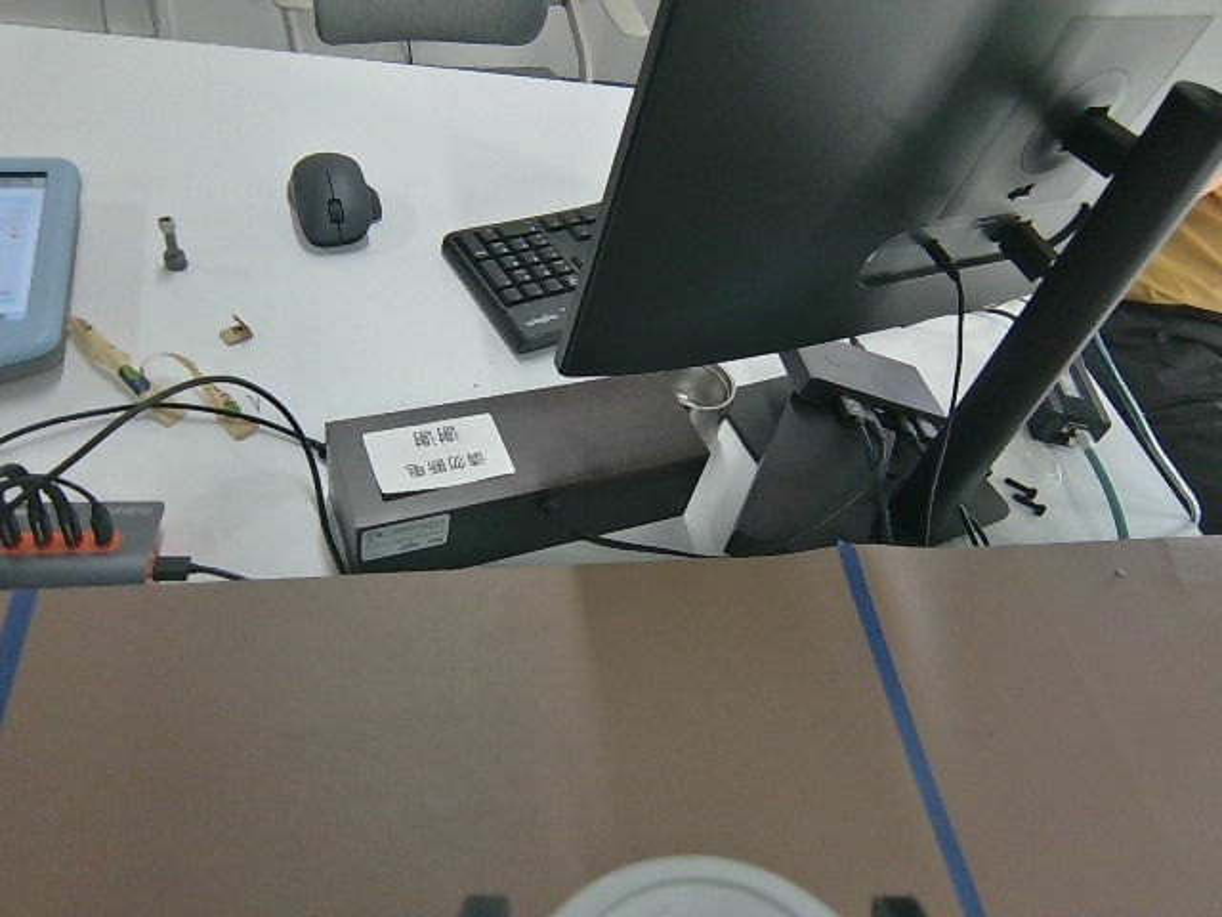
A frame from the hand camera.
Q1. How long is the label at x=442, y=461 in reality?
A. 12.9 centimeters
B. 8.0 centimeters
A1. B

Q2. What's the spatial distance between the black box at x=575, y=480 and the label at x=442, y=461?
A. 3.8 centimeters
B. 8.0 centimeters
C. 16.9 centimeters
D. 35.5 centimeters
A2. B

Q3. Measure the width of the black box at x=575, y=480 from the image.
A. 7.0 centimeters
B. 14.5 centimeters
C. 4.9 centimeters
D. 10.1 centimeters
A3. D

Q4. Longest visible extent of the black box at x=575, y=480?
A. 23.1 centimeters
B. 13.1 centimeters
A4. A

